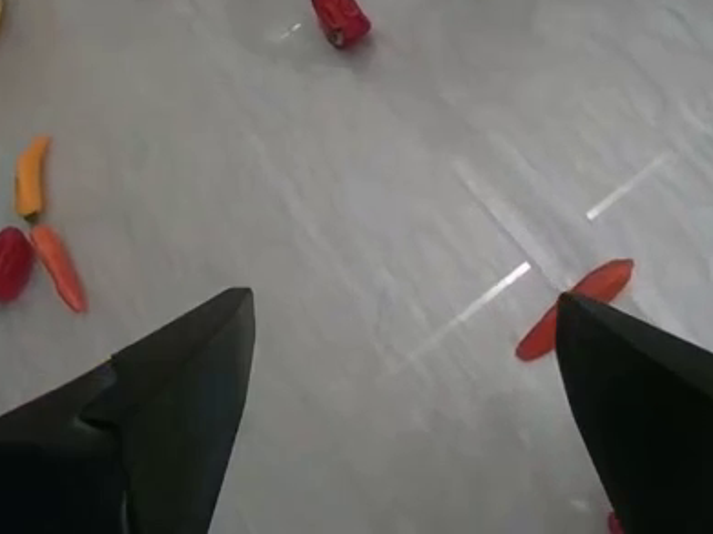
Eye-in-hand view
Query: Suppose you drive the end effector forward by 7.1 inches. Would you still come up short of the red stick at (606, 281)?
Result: No.
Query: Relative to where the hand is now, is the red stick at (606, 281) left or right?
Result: Right for the red stick at (606, 281).
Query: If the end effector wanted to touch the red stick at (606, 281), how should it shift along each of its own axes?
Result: Move the gripper 3.7 inches to the right, 2.2 inches down and 4.7 inches forward.
